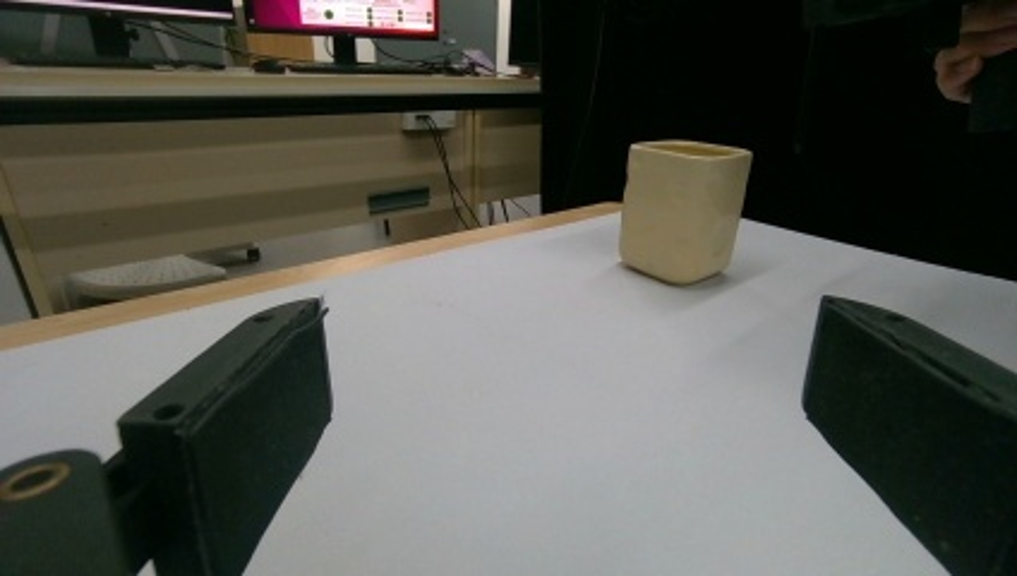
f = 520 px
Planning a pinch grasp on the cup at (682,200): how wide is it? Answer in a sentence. A grasp on the cup at (682,200) requires a jaw opening of about 9.7 centimeters.
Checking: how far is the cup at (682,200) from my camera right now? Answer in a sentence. From the viewpoint of this photo, the cup at (682,200) is 40.9 centimeters away.
